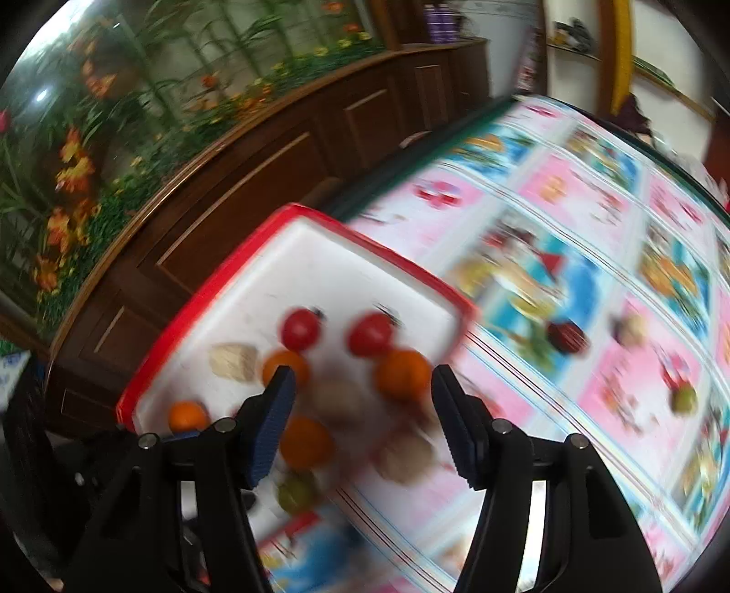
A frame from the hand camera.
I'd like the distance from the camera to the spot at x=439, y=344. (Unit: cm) 18.8 centimeters.
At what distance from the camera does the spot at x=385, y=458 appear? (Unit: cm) 13.8 centimeters.
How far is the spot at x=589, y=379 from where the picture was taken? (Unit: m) 0.144 meters.
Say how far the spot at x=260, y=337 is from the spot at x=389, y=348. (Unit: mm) 110 millimeters.
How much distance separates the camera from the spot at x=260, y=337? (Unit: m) 0.220 meters.
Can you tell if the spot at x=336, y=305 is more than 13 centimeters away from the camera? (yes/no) Yes.
